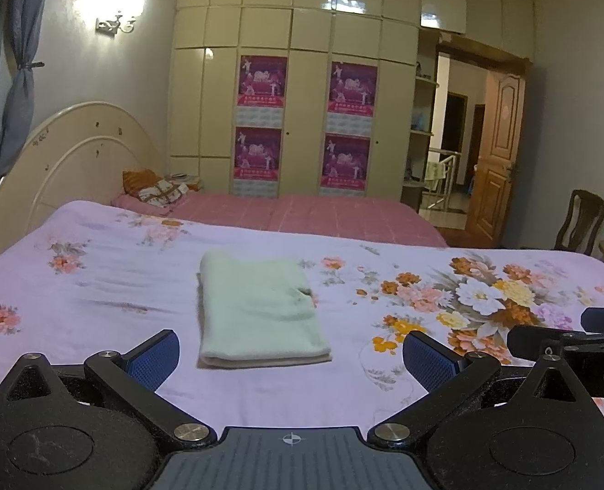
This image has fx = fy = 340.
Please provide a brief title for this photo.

Folded Cloth on a Floral Bed

which of the cream headboard at x=77, y=163 and the pink checked cover at x=315, y=214 does the camera see from farther away

The pink checked cover

What's the distance to the wooden chair at x=580, y=220 from the camera position? Roughly is fine.

2.0 meters

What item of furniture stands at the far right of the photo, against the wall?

A wooden chair

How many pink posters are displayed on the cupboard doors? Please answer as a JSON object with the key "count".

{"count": 4}

Work out whether the open door at x=496, y=154 or the point at x=456, y=74 is the more distant one.

The point at x=456, y=74

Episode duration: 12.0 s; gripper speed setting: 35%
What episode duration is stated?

12.0 s

